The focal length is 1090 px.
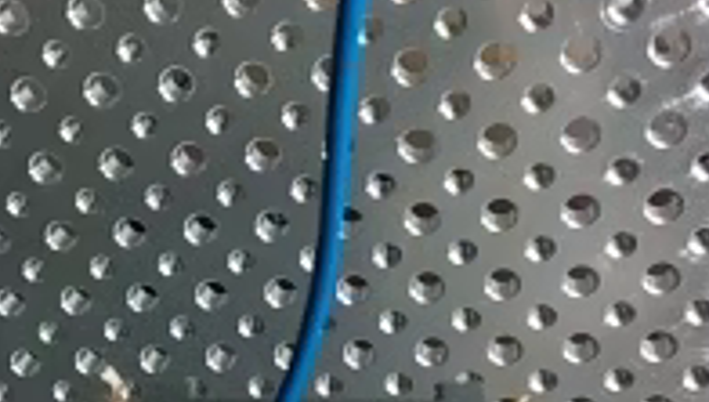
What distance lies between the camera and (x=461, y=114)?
0.28 m

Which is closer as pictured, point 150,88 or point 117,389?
point 150,88

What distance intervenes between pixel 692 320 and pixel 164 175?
0.475ft

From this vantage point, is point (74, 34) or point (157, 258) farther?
point (157, 258)

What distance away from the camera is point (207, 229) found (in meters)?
0.30

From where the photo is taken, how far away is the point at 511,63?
271 millimetres

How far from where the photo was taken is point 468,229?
0.29 metres

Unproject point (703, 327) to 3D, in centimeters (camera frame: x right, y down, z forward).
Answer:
(9.2, 3.4, 29.1)

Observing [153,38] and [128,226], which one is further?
[128,226]

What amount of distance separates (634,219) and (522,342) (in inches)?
1.77

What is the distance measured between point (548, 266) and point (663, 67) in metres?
0.06

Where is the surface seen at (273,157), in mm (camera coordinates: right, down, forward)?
(-22, -11, 290)

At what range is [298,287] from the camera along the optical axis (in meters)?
0.30

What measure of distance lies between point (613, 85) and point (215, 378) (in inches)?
5.35

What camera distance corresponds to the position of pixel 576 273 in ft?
0.97

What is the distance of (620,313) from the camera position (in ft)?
0.97

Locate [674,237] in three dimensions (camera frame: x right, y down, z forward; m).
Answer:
(0.081, 0.009, 0.283)

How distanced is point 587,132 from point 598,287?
4.2 cm

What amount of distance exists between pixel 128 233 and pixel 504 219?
0.338ft

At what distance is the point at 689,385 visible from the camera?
0.981 ft

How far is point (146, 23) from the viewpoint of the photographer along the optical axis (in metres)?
0.28
